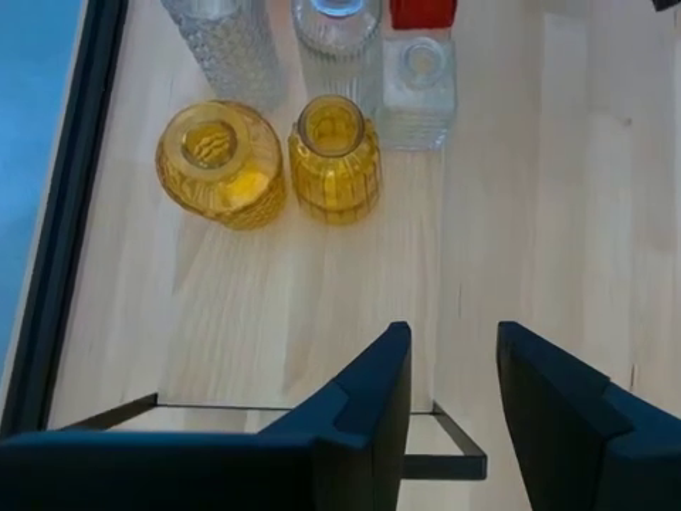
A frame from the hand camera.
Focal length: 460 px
Input: How far left/right, up/down and in/out from the fingertips is the yellow vase at pixel (217, 148) (cm)? Reply in plain English.
Output: Head 11.6 centimeters to the left, 2.8 centimeters up and 15.9 centimeters forward.
